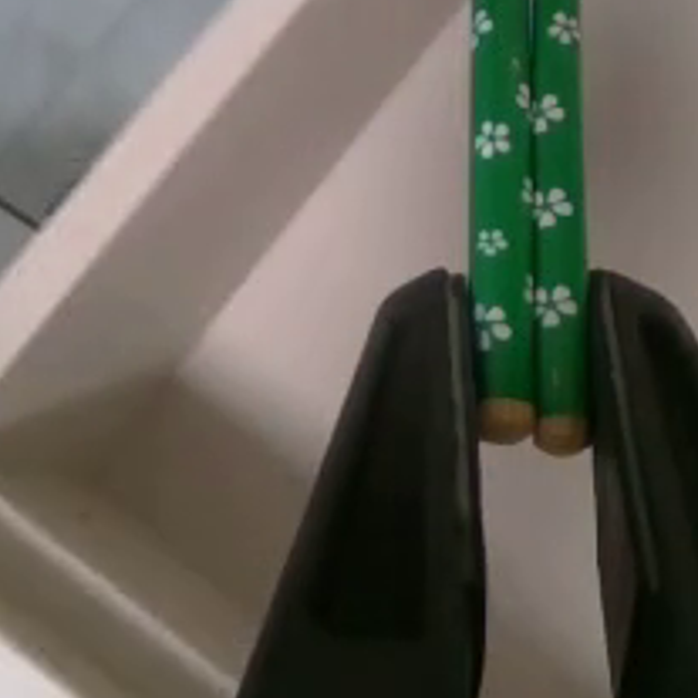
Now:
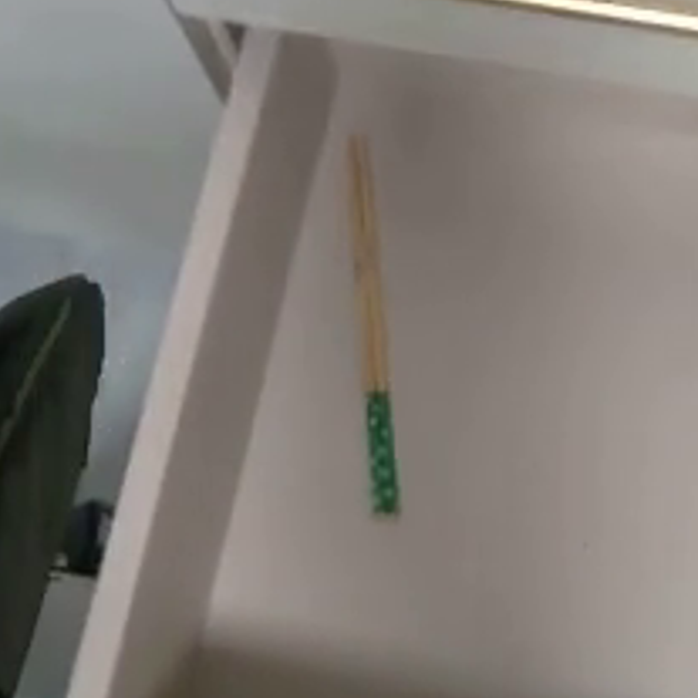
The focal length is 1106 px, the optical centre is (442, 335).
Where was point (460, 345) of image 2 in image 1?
[661, 155]
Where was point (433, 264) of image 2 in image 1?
[672, 42]
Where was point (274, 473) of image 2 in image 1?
[358, 204]
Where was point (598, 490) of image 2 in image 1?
out of view
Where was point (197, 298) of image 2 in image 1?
out of view
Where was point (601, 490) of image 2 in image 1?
out of view
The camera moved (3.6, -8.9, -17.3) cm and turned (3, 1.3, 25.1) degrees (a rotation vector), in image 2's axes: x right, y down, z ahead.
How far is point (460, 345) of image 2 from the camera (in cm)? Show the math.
In image 1: (661, 155)
Lens distortion: small
Corrected for the turn = (661, 155) rotated by (-3, -1.3, -25.1) degrees = (551, 143)
Disparity in y = 143 - 345 = -202 px
Pixels from centre = 143 - 335 = -192 px
Depth = (focal length * move down - pixels from centre * move ahead) / disparity = (1106 * (-8.9) - (-192) * (-17.3)) / (-202) = (-9843.4 - 3321.6) / (-202) = -13165 / (-202) = 65.2 cm
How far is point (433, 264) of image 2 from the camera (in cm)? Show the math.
In image 1: (672, 42)
Lens distortion: small
Corrected for the turn = (672, 42) rotated by (-3, -1.3, -25.1) degrees = (513, 39)
Disparity in y = 39 - 264 = -225 px
Pixels from centre = 39 - 335 = -296 px
Depth = (focal length * move down - pixels from centre * move ahead) / disparity = (1106 * (-8.9) - (-296) * (-17.3)) / (-225) = (-9843.4 - 5120.8) / (-225) = -14964.2 / (-225) = 66.5 cm
